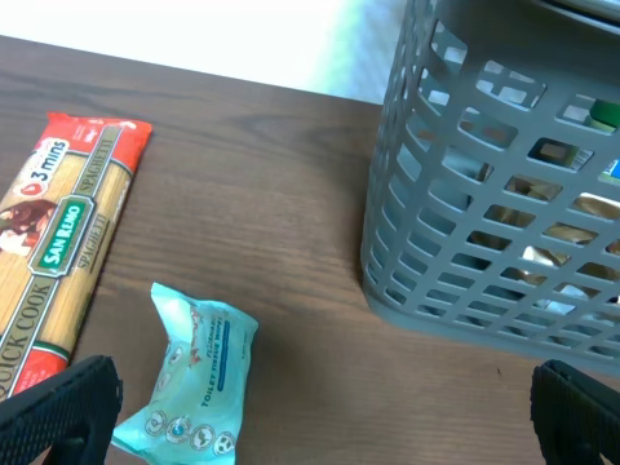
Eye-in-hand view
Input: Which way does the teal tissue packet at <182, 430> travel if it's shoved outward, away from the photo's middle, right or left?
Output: Left
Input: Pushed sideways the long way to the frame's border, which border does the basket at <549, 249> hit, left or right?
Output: Left
